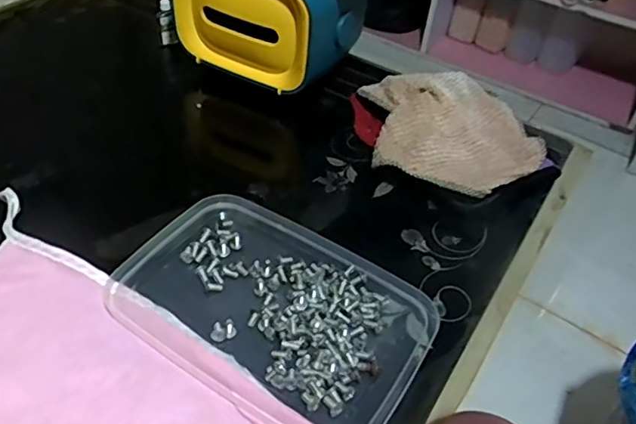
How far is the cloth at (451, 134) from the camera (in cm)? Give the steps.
Opposite edges: (356, 93), (546, 152)
True size ≈ 21.8 cm
Size in the image = √((546 − 356)² + (152 − 93)²) = 199 px
Focal length ≈ 570 px
Depth = focal length × true size / size in the image = 570 × 21.8 / 199 = 62.4 cm
